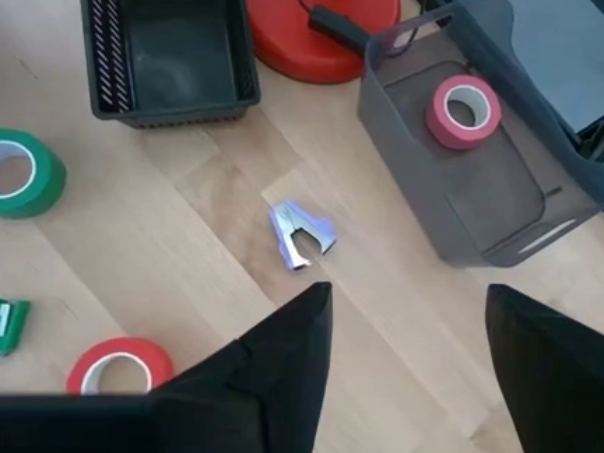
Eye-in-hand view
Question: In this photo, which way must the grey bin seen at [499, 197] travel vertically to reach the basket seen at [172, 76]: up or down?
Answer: up

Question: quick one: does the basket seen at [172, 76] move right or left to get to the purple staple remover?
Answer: right

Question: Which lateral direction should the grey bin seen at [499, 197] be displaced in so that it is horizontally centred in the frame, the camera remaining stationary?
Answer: left

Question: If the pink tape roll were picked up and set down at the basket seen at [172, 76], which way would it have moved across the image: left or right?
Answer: left

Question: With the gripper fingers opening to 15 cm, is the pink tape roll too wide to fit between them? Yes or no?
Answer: no

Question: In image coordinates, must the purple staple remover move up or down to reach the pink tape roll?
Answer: up

